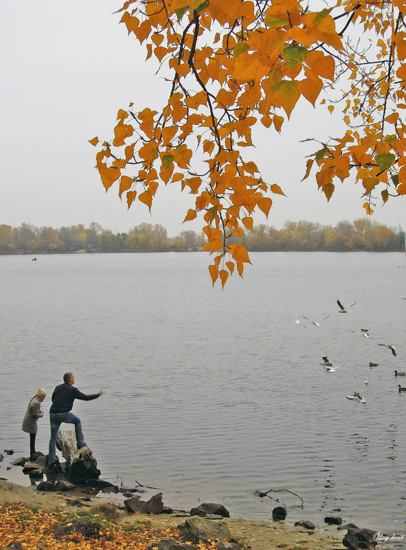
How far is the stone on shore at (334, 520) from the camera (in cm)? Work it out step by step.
Opposite edges: (323, 520), (342, 521)
Actual size ≈ 33.6 cm
Size in pixels = √((342 − 323)² + (521 − 520)²) = 19 px
Focal length ≈ 590 px
Distance = focal length × actual size / size in pixels = 590 × 33.6 / 19 = 1043.4 cm
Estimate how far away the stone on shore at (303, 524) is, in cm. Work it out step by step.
Opposite edges: (294, 523), (315, 528)
Actual size ≈ 38.2 cm
Size in pixels = √((315 − 294)² + (528 − 523)²) = 22 px
Distance = focal length × actual size / size in pixels = 590 × 38.2 / 22 = 1024.5 cm
